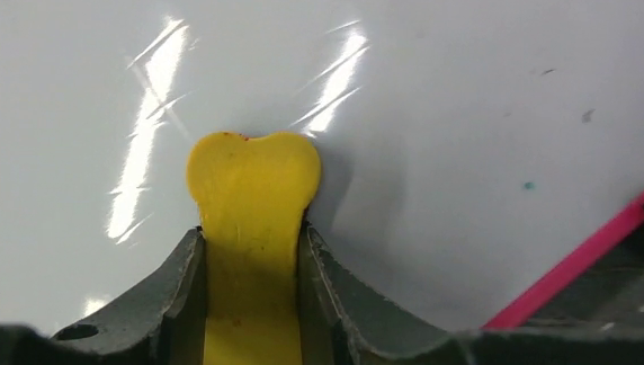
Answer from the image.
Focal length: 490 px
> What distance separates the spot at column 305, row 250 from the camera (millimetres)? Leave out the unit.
126
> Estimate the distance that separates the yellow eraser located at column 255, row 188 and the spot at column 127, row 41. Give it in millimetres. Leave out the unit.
68
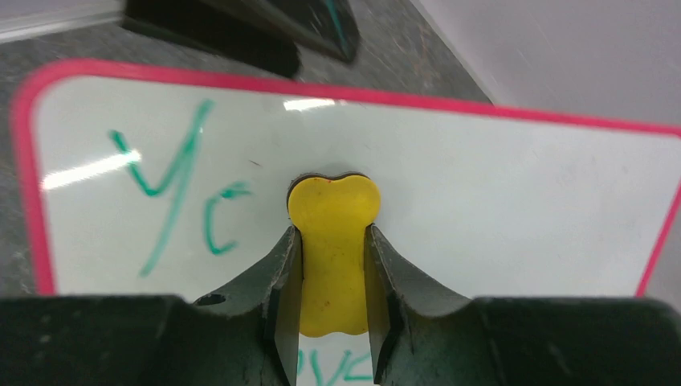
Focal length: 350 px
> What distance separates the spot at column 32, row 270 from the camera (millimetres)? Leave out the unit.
260
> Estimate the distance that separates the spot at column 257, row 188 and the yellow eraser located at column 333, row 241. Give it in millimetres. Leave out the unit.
42
